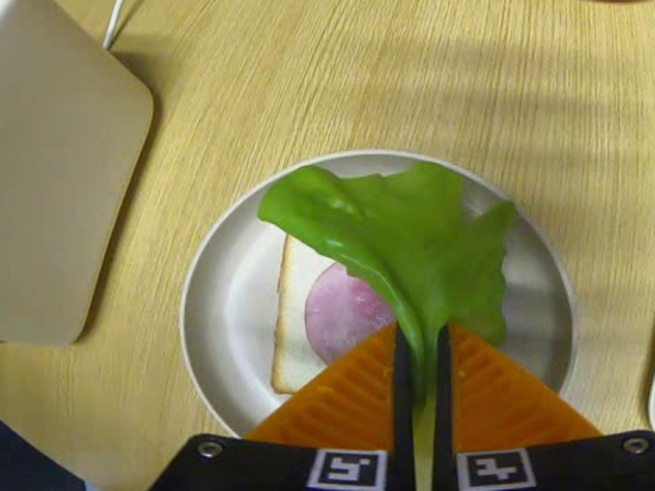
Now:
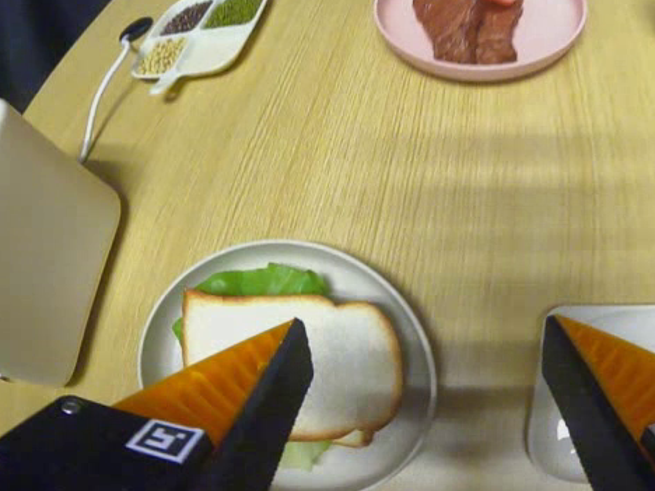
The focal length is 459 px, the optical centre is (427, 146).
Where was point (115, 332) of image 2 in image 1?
[142, 267]
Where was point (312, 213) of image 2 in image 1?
[408, 119]
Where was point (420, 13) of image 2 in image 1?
out of view
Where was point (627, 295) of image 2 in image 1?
out of view
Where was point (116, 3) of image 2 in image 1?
out of view
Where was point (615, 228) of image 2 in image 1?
out of view
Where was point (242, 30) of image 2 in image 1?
out of view
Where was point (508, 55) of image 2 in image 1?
out of view
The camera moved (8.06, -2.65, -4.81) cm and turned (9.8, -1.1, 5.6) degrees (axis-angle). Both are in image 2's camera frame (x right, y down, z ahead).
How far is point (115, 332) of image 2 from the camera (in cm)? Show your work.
Match in image 1: (142, 267)
Lens distortion: too large to triangulate
Depth by eye: about 27.7 cm
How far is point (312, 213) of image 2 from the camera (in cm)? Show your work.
Match in image 1: (408, 119)
Lens distortion: too large to triangulate
Depth by eye: about 33.6 cm
